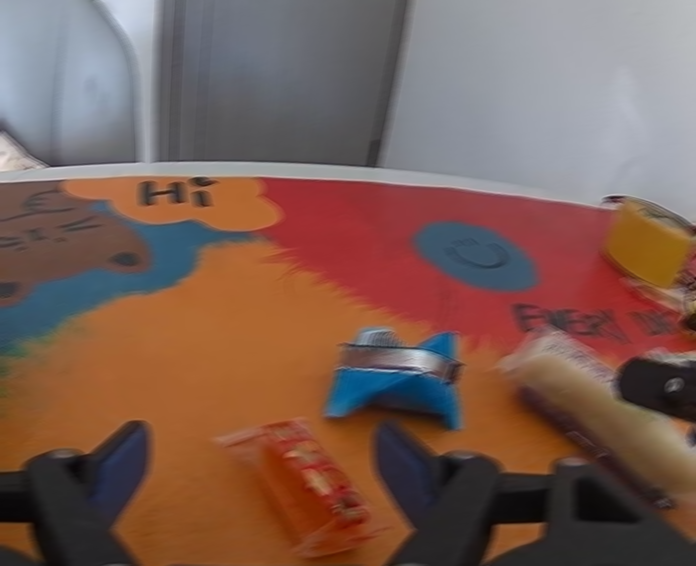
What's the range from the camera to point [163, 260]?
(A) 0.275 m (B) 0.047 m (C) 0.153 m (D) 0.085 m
(A) 0.275 m
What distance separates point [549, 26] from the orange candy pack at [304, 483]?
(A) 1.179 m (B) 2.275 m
(A) 1.179 m
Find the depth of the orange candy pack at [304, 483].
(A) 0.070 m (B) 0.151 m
(B) 0.151 m
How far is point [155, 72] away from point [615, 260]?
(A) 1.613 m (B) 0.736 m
(A) 1.613 m
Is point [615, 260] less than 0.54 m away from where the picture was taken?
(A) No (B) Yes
(B) Yes
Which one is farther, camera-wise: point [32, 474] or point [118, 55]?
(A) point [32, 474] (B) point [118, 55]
(B) point [118, 55]
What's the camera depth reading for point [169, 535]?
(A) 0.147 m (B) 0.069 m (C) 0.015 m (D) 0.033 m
(A) 0.147 m
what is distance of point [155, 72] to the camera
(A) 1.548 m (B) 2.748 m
(A) 1.548 m
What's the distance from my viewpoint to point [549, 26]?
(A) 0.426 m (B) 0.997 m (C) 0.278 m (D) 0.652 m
(B) 0.997 m
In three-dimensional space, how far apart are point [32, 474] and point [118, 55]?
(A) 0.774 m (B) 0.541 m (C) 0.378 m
(A) 0.774 m
